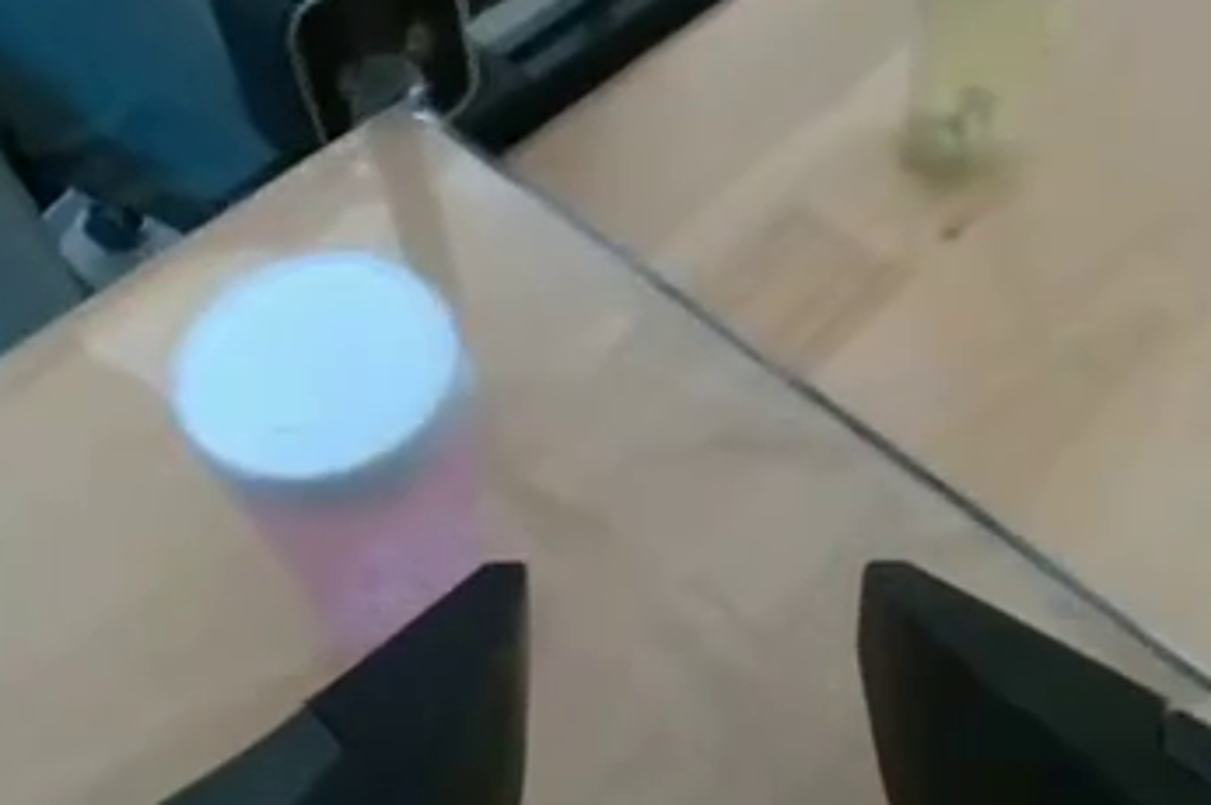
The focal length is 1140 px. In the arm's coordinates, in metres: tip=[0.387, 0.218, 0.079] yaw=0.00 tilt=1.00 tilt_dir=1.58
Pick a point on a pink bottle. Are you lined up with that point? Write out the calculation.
Pink bottle: at (323, 421)
Going straight down, the gripper lands at: (676, 777)
Error right in the image ≈ -0.034 m
Error up in the image ≈ 0.013 m
Image right, in the arm's axes = (cos(yaw), sin(yaw)) = (cos(0.00), sin(0.00)) = (1.000, 0.000)
Image up, in the arm's axes = (-sin(yaw), cos(yaw)) = (0.000, 1.000)
Move = error right · image right + error up · image up = -0.034 · (1.000, 0.000) + 0.013 · (0.000, 1.000) = (-0.034, 0.013) m
Target = tip + move = (0.387, 0.218) + (-0.034, 0.013) = (0.353, 0.231) m
Length of the move = √((-0.034)² + 0.013²) = 0.036 m
Lined up (within 0.02 m)? 0.036 ≥ 0.02, so no
